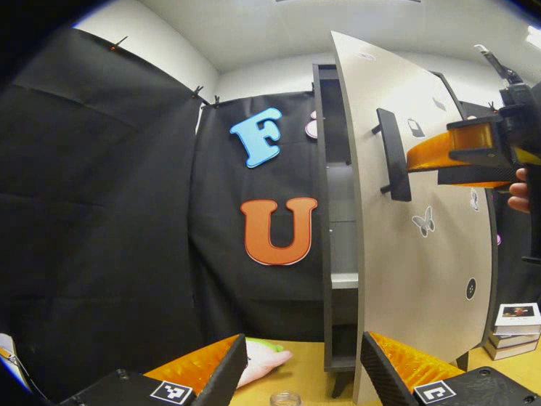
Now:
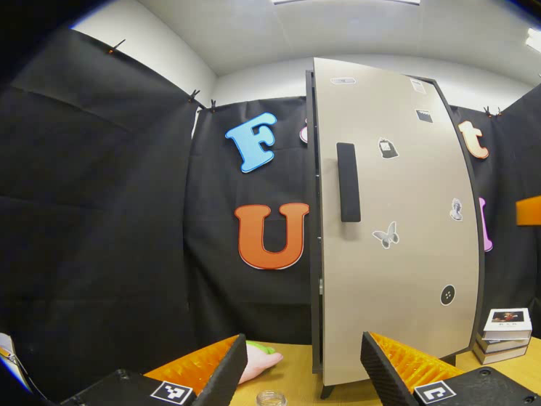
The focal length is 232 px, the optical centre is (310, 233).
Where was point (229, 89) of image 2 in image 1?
[232, 86]
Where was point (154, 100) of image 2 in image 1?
[157, 96]
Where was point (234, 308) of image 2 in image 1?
[241, 305]
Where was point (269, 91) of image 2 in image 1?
[273, 87]
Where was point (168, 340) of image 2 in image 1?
[173, 338]
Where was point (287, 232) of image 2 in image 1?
[295, 227]
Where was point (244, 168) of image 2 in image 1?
[249, 163]
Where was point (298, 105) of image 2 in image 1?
[303, 100]
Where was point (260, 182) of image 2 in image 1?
[266, 177]
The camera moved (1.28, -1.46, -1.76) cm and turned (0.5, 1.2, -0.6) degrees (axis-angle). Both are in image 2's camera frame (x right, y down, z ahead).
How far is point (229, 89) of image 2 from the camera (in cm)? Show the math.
Match in image 1: (232, 86)
Lens distortion: too large to triangulate
Depth by eye ≈ 150.7 cm
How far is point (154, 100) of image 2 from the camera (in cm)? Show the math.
Match in image 1: (157, 96)
Lens distortion: too large to triangulate
Depth by eye ≈ 67.0 cm
